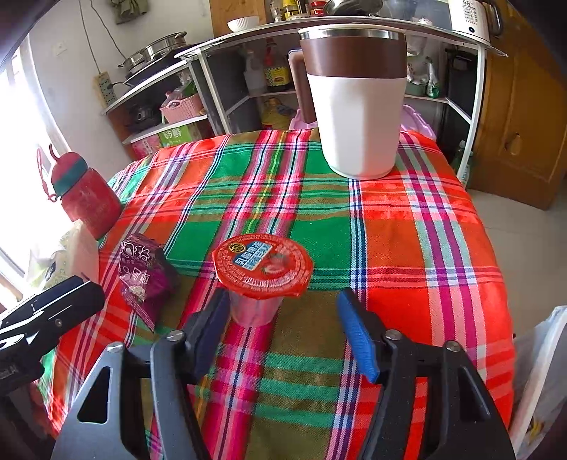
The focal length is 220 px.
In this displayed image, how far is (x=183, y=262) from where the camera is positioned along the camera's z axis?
163 mm

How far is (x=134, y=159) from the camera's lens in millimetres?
1060

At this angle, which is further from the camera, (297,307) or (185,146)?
(185,146)

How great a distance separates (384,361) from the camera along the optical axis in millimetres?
63

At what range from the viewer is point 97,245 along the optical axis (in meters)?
0.20

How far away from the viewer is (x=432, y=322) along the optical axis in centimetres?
9.7

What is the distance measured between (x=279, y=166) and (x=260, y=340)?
0.549ft

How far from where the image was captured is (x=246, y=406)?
91 mm

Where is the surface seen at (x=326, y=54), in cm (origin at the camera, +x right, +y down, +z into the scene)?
(3.1, -12.7, 10.9)

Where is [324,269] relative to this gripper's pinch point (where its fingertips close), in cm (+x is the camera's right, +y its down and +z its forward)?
(2.6, -1.7, 0.5)

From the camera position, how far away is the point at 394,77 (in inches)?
4.18

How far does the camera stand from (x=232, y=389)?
3.86 inches

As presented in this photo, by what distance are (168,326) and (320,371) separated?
0.10 meters

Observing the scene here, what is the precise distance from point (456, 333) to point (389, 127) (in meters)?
0.15

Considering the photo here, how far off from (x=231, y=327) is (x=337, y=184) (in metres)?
0.14

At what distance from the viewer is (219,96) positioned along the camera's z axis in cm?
70.7

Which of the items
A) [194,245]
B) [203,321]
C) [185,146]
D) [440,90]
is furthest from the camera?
[440,90]

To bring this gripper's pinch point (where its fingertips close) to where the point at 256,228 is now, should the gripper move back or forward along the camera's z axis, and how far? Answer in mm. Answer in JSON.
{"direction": "forward", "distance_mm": 34}

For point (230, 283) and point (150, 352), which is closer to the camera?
point (150, 352)

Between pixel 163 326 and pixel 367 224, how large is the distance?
0.16 m

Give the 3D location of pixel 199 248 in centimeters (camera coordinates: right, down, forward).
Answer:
(-6.7, 0.9, 16.9)

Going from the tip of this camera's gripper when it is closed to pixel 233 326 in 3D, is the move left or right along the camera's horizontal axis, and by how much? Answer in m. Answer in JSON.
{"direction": "left", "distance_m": 0.031}

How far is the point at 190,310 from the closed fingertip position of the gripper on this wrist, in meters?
0.07

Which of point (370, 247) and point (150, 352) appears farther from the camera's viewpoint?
point (370, 247)

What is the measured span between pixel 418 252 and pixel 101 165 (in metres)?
1.37

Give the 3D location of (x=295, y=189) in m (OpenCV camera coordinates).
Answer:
(0.012, -0.044, 0.191)

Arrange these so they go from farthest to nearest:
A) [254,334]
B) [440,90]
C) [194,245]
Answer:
1. [440,90]
2. [194,245]
3. [254,334]
